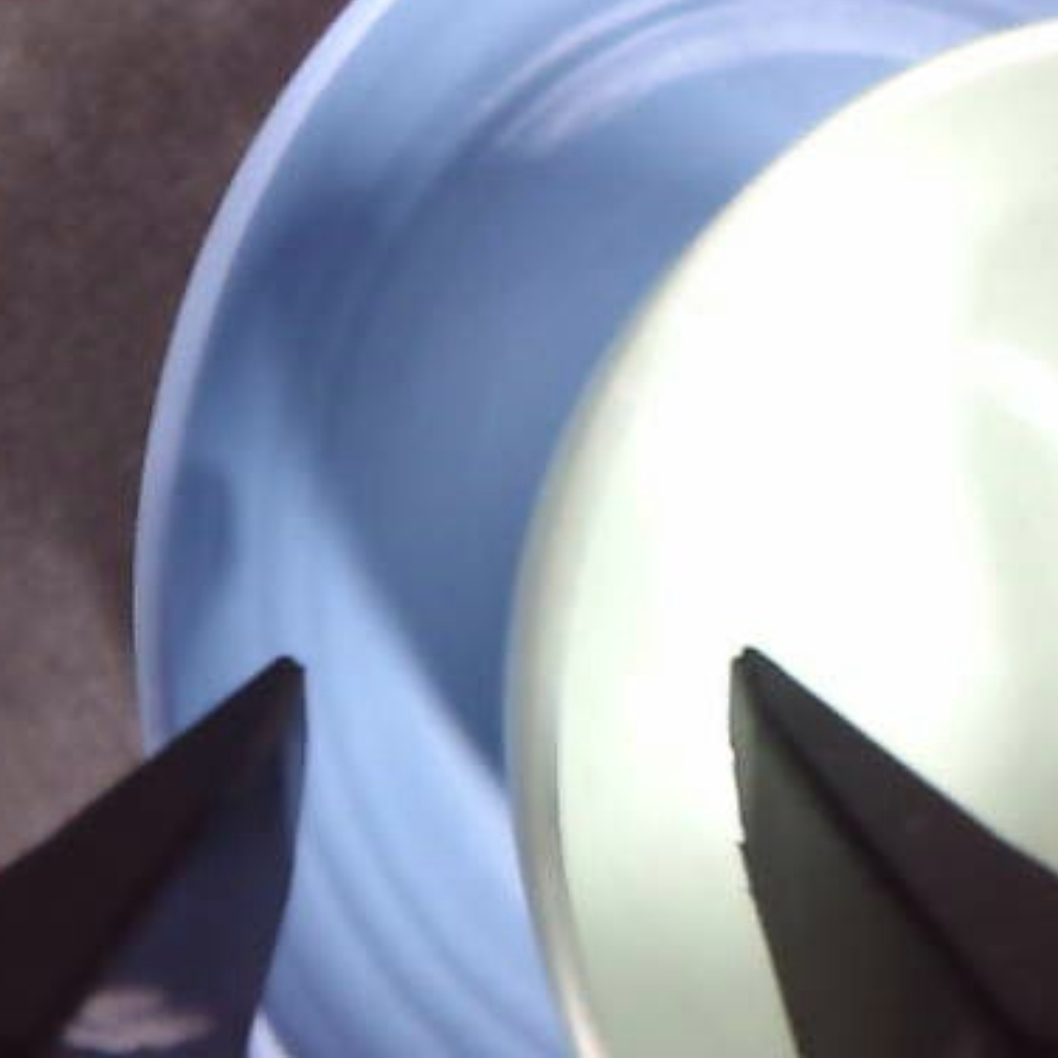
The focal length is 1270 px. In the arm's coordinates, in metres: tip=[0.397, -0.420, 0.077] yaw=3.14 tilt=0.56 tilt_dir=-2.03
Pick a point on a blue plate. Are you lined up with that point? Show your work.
Blue plate: at (561, 80)
Spot straight below the gripper: (532, 691)
Gap right in the picture: about 0.013 m
Gap up in the picture: about 0.074 m
Picture right, in the arm's axes = (cos(yaw), sin(yaw)) = (cos(3.14), sin(3.14)) = (-1.000, 0.002)
Picture up, in the arm's axes = (-sin(yaw), cos(yaw)) = (-0.002, -1.000)
Move = gap right * picture right + gap up * picture up = 0.013 * (-1.000, 0.002) + 0.074 * (-0.002, -1.000) = (-0.013, -0.074) m
Goal = tip + move = (0.397, -0.420) + (-0.013, -0.074) = (0.384, -0.494) m
Length of the move = sqrt((-0.013)^2 + (-0.074)^2) = 0.075 m
Lined up (within 0.02 m)? 0.075 >= 0.02, so no
